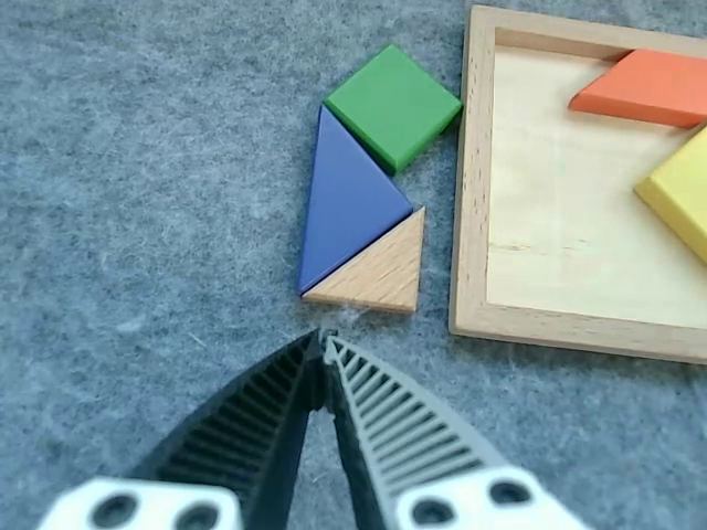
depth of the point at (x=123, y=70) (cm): 16.2
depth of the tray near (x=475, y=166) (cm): 16.3
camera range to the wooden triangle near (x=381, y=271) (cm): 14.6
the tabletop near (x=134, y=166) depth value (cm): 15.3
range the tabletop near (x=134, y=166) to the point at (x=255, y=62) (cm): 5.3
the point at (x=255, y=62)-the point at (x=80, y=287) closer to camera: point at (x=80, y=287)
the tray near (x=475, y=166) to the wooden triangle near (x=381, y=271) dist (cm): 4.9
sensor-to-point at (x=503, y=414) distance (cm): 14.5
